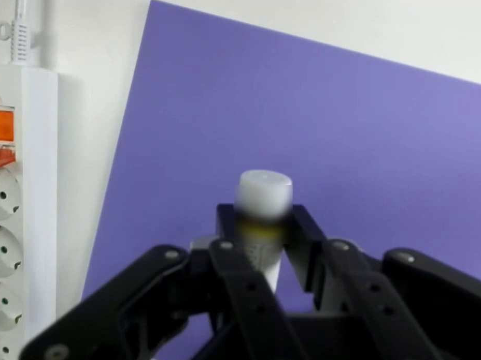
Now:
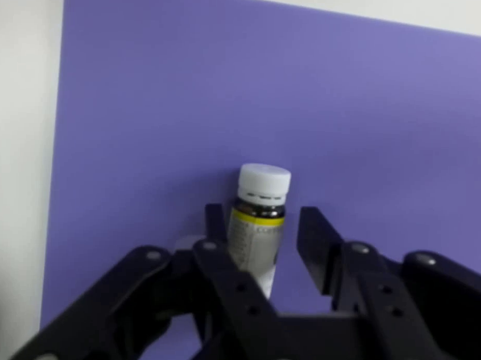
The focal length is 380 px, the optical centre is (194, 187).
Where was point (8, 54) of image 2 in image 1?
[103, 50]
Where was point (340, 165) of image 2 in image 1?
[321, 148]
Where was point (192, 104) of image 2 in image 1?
[223, 96]
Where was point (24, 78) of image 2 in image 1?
[111, 67]
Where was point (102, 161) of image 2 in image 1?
[156, 130]
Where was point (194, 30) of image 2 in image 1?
[230, 47]
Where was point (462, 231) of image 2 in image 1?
[402, 204]
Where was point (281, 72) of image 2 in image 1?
[286, 80]
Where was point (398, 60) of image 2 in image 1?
[364, 80]
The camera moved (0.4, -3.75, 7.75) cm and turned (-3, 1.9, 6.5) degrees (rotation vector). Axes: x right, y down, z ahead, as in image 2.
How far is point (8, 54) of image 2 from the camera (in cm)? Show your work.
Match in image 1: (103, 50)
Lens distortion: small
Corrected for the turn = (103, 50) rotated by (3, -1.9, -6.5) degrees = (71, 38)
Shift in x = 71 - 8 = 63 px
Pixels from centre = 71 - 194 = -123 px
Depth = (focal length * move right - pixels from centre * move ahead) / shift = (380 * 0.4 - (-123) * 7.75) / 63 = (152 - (-953.25)) / 63 = 1105.25 / 63 = 17.5 cm
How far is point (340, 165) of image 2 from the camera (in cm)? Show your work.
Match in image 1: (321, 148)
Lens distortion: small
Corrected for the turn = (321, 148) rotated by (3, -1.9, -6.5) degrees = (302, 115)
Shift in y = 115 - 165 = -50 px
Pixels from centre = 115 - 187 = -72 px
Depth = (focal length * move down - pixels from centre * move ahead) / shift = (380 * (-3.75) - (-72) * 7.75) / (-50) = (-1425 - (-558)) / (-50) = -867 / (-50) = 17.3 cm
